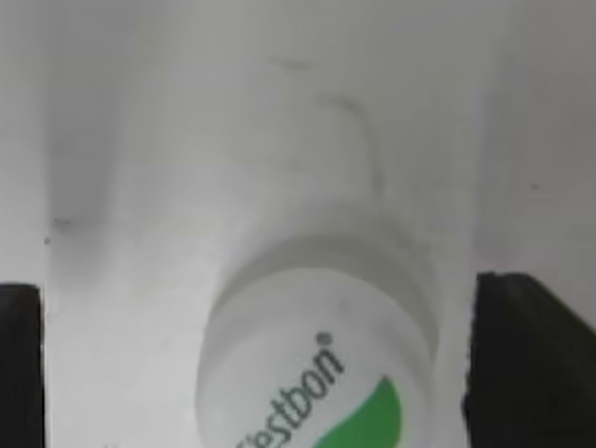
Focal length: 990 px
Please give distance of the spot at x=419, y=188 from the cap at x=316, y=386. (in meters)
0.028
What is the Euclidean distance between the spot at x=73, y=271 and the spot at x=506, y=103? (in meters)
0.060
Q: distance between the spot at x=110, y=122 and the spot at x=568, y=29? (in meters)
0.056
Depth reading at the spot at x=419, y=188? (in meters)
0.125
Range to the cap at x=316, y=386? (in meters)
0.123
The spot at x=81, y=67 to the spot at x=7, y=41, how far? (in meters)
0.009
